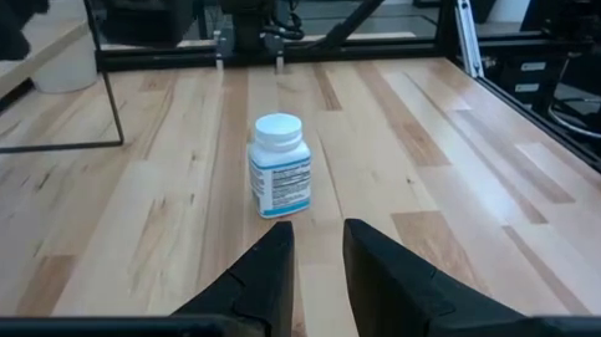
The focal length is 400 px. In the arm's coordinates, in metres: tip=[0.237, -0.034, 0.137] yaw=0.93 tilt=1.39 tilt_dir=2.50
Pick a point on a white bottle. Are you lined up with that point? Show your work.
White bottle: at (280, 156)
Going straight down, the gripper lands: below the image
Error right in the image ≈ -0.011 m
Error up in the image ≈ 0.207 m
Image right, in the arm's axes = (cos(yaw), sin(yaw)) = (cos(0.93), sin(0.93)) = (0.598, 0.802)
Image up, in the arm's axes = (-sin(yaw), cos(yaw)) = (-0.802, 0.598)
Move = error right × image right + error up × image up = -0.011 × (0.598, 0.802) + 0.207 × (-0.802, 0.598) = (-0.173, 0.115) m
Target = tip + move = (0.237, -0.034) + (-0.173, 0.115) = (0.064, 0.081) m
Length of the move = √((-0.173)² + 0.115²) = 0.208 m
Lined up (within 0.02 m)? 0.208 ≥ 0.02, so no
